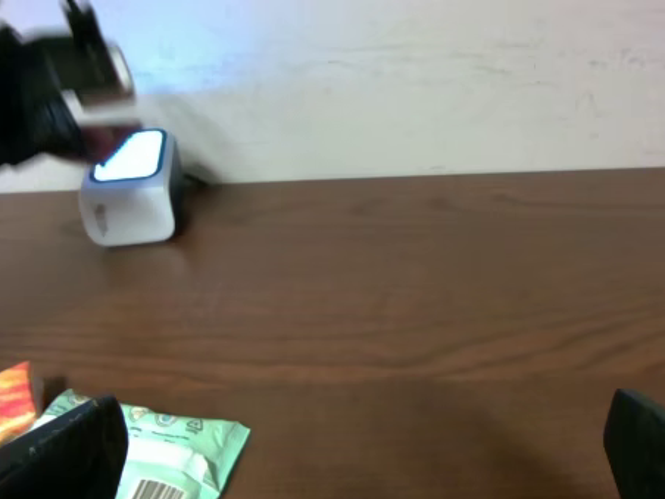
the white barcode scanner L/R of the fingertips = left
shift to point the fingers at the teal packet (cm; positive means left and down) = +9.4, +12.5
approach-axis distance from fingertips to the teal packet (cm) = 11.7
